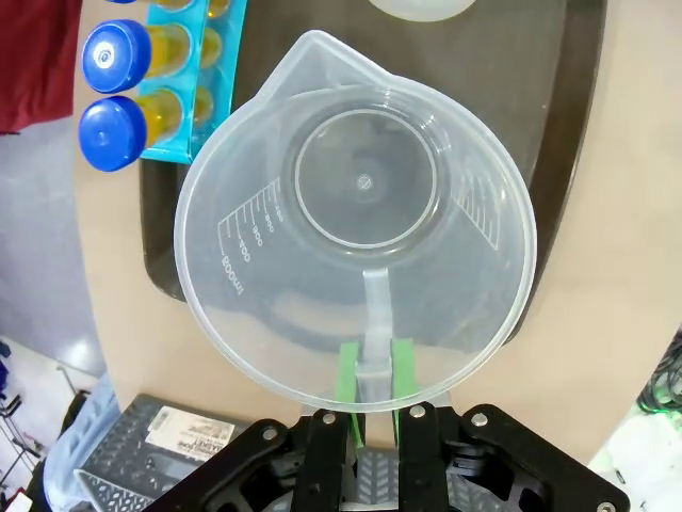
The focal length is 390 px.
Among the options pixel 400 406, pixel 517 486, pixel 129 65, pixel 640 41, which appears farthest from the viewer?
pixel 640 41

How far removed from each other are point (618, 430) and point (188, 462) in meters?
0.676

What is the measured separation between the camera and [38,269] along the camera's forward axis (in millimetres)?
1474

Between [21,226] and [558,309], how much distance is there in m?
2.041

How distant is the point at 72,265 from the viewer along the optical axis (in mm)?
1437

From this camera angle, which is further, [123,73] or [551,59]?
[551,59]

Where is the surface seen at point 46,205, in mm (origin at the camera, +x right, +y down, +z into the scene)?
(-1295, -246, 1321)

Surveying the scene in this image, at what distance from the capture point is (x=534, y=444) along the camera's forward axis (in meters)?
0.084

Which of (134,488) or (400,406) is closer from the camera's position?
(400,406)

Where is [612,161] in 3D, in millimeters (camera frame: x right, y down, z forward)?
(201, -75, 234)

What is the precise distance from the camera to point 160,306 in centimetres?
32.3

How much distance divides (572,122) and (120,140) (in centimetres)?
25.2

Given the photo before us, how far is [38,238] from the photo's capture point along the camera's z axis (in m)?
1.397

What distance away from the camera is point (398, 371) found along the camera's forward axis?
0.391ft

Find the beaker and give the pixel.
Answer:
[357,229]

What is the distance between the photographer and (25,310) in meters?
1.616

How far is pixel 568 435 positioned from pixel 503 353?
17.1 centimetres

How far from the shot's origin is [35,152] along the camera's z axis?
1218 millimetres
